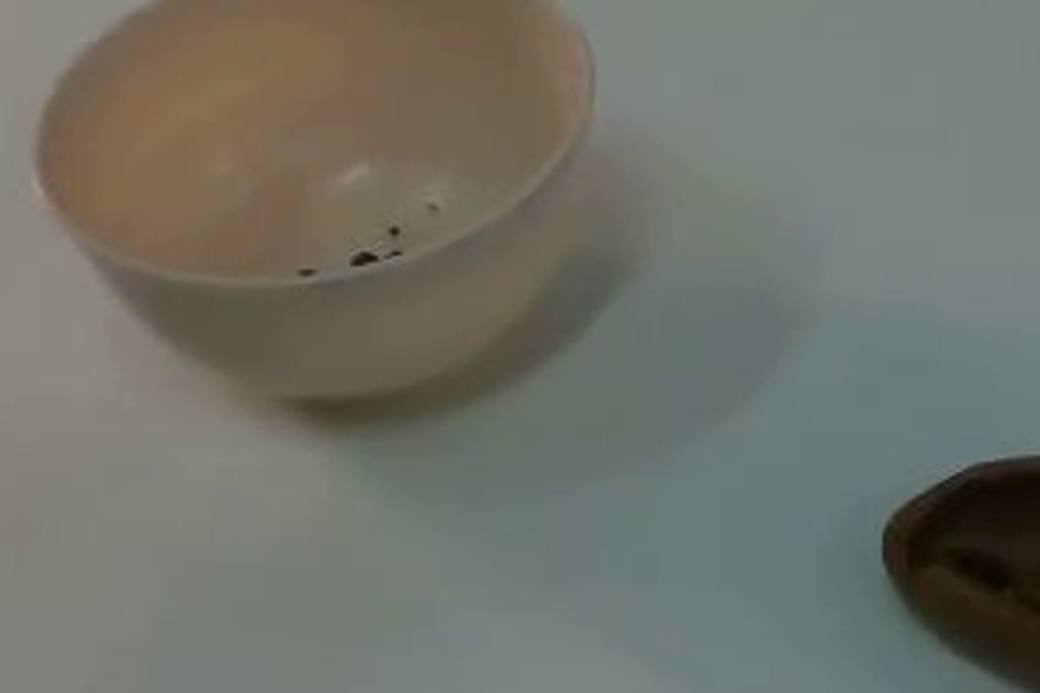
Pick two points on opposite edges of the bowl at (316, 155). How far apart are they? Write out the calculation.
Real span ≈ 13.5 cm
Edges: (40, 173), (572, 173)
Apparent span = 572 - 40 = 532 px
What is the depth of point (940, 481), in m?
0.526
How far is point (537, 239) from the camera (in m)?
0.543
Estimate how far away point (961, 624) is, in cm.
50.0
